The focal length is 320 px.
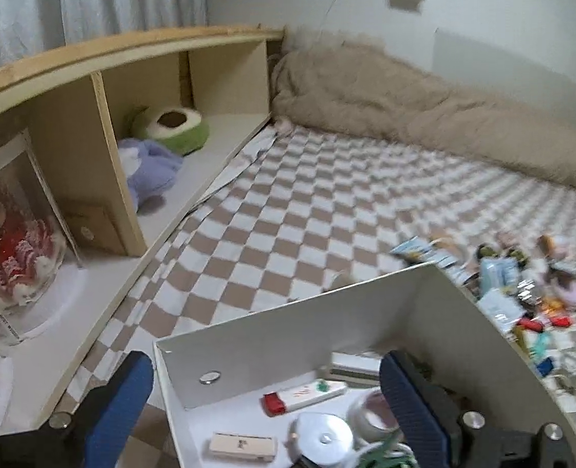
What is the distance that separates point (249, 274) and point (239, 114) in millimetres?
690

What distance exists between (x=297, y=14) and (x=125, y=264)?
1.118m

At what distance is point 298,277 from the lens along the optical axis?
0.425 meters

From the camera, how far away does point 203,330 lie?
0.202 m

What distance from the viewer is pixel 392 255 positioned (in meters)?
0.490

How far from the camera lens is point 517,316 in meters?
0.349

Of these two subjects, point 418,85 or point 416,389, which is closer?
point 416,389

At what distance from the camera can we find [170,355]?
0.200 metres

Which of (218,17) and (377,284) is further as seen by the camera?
(218,17)

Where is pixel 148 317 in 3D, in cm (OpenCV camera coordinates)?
(-16.3, 9.5, 33.5)

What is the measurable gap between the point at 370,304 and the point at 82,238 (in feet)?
1.249

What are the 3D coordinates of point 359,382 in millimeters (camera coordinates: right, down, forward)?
(74, 145, 285)

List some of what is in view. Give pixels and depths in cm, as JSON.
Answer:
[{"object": "white box", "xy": [298, 323], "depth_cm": 24.5}]

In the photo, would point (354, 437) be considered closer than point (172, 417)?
No

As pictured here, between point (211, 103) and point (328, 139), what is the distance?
15.48 inches

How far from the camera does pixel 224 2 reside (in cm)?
100.4

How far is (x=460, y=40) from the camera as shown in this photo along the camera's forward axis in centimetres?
92.1

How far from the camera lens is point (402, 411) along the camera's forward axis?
0.285 ft
